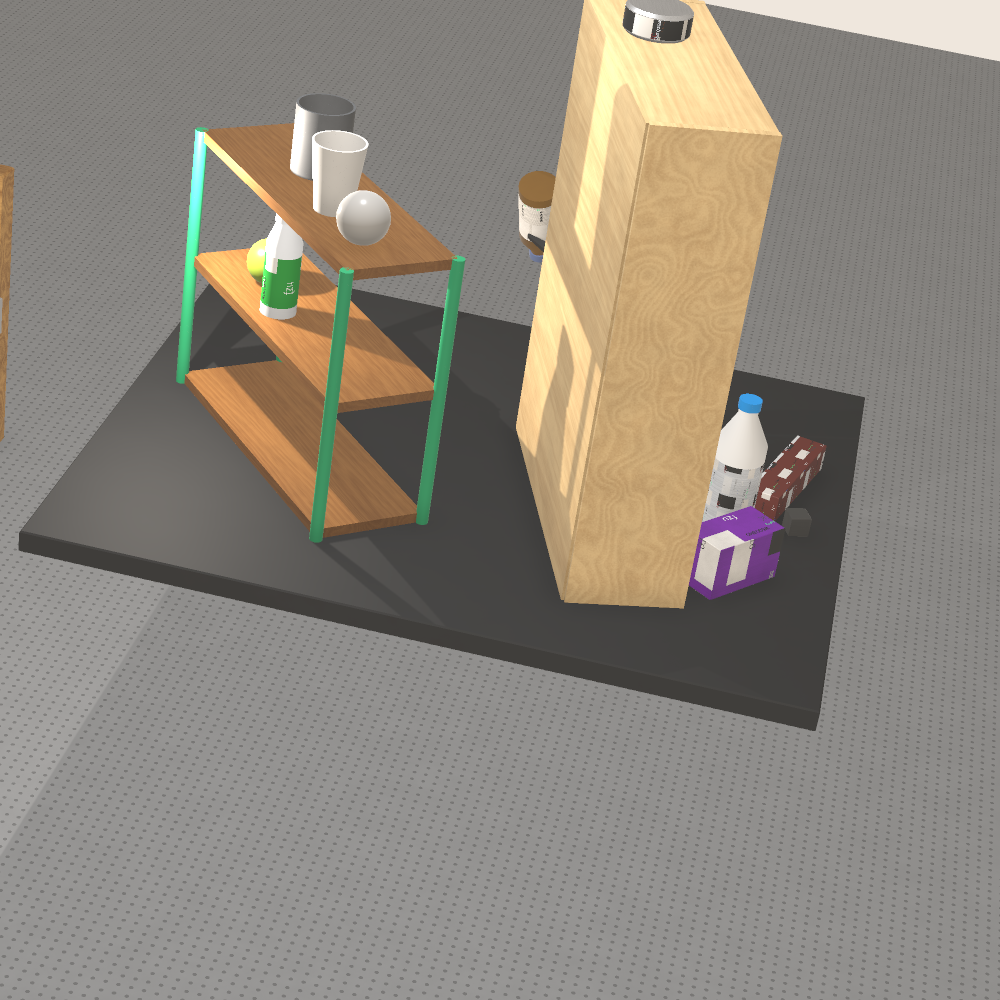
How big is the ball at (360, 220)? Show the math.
Real size: about 6.5 cm
Endpoints: (344, 237), (382, 199)
Size in the image = sqrt((382 - 344)^2 + (237 - 199)^2) = 54 px
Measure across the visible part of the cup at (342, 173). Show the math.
Real size: about 5.8 cm
Endpoints: (313, 173), (360, 173)
Size in the image = 360 - 313 = 47 px
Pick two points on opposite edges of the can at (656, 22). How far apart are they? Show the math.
Real size: about 8.4 cm
Endpoints: (623, 22), (692, 22)
Size in the image = 692 - 623 = 69 px
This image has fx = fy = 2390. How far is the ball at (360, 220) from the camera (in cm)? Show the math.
Distance from the camera = focal length * real size / size in the image = 2390 * 6.5 / 54 = 287.7 cm
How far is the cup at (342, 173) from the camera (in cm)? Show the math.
Distance from the camera = focal length * real size / size in the image = 2390 * 5.8 / 47 = 294.9 cm
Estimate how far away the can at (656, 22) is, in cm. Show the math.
Distance from the camera = focal length * real size / size in the image = 2390 * 8.4 / 69 = 291.0 cm
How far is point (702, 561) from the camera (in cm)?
304.0
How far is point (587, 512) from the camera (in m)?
2.930
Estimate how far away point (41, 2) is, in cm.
673.7
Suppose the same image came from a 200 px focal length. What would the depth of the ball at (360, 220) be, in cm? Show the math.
Distance from the camera = focal length * real size / size in the image = 200 * 6.5 / 54 = 24.1 cm
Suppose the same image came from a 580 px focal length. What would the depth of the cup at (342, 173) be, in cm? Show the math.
Distance from the camera = focal length * real size / size in the image = 580 * 5.8 / 47 = 71.6 cm
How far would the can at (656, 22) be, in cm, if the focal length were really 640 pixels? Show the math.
Distance from the camera = focal length * real size / size in the image = 640 * 8.4 / 69 = 77.9 cm
